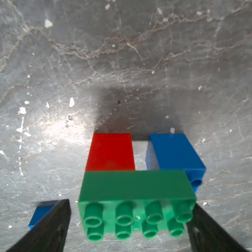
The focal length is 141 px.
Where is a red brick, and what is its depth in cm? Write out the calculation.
Location: (110, 152)
Endpoints: (89, 152), (133, 151)
Size in pixels = √((133 − 89)² + (152 − 151)²) = 44 px
Actual size ≈ 3.2 cm
Depth = focal length × actual size ÷ size in pixels = 141 × 3.2 ÷ 44 = 10.3 cm
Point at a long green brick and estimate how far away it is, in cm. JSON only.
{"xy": [138, 196], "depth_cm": 7.4}
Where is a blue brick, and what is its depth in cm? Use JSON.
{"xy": [175, 152], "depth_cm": 10.6}
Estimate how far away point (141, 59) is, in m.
0.093
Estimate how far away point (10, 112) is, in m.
0.105
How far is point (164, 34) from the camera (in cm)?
8.7
